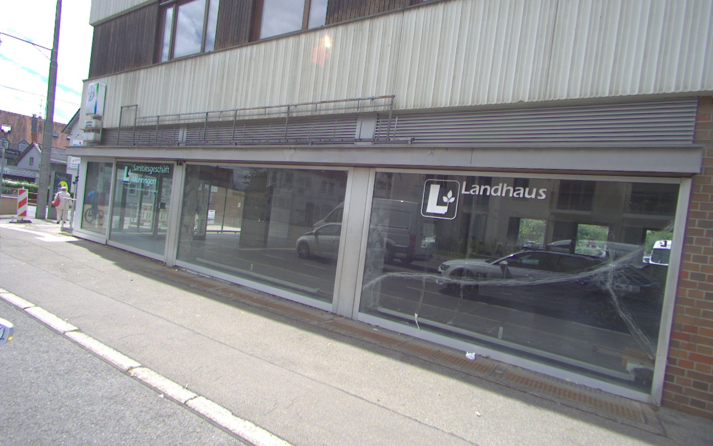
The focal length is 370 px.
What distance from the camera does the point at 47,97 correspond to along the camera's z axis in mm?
19222

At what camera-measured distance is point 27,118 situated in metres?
64.4

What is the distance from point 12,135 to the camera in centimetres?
6064

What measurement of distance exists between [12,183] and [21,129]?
40341 mm

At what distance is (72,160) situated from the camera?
41944mm

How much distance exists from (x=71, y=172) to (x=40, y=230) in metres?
37.9

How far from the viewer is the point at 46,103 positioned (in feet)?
63.2

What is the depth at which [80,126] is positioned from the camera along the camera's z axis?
41.6 metres

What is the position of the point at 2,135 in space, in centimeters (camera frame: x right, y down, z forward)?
(-5805, -1530, 5987)

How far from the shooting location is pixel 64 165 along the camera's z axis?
4249 centimetres

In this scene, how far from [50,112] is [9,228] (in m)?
10.2

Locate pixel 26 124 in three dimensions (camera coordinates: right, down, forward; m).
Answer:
(-57.51, -18.12, 63.62)

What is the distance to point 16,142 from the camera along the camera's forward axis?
60365mm

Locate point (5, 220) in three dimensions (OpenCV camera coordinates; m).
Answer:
(-15.84, -0.56, 16.44)

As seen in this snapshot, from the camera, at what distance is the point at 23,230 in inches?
463
